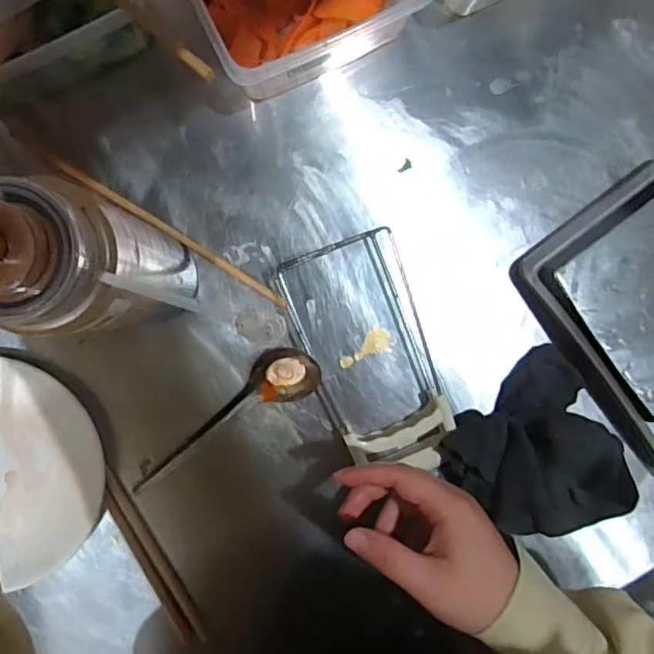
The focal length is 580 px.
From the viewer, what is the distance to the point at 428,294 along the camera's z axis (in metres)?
0.459

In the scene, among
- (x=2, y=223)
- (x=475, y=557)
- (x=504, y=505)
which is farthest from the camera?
(x=504, y=505)

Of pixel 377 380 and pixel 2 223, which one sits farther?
pixel 377 380

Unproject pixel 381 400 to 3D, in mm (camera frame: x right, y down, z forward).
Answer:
(43, 58, 455)

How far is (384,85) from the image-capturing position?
1.478ft

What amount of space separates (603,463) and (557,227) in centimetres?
18.4

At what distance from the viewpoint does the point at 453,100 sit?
0.458 meters

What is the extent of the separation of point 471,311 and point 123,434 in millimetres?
293

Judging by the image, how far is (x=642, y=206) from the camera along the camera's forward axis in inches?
16.45

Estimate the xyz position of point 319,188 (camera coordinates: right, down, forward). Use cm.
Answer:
(-0.6, -10.6, 44.6)

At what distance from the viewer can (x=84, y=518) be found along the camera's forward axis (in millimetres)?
434

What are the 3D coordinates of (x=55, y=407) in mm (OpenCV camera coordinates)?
(-202, 60, 431)

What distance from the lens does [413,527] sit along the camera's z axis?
38.8 cm

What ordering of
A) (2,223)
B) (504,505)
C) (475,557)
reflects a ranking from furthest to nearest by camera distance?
(504,505)
(475,557)
(2,223)

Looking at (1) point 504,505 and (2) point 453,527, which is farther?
(1) point 504,505

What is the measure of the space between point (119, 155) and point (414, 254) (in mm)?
237

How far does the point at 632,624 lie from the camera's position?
352 mm

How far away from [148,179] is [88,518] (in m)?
0.258

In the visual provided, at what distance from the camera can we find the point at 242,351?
0.451 metres

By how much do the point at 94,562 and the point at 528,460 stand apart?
1.103 ft

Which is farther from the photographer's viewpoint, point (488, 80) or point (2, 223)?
point (488, 80)

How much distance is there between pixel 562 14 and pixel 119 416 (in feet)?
1.536

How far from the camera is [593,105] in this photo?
45.8 centimetres
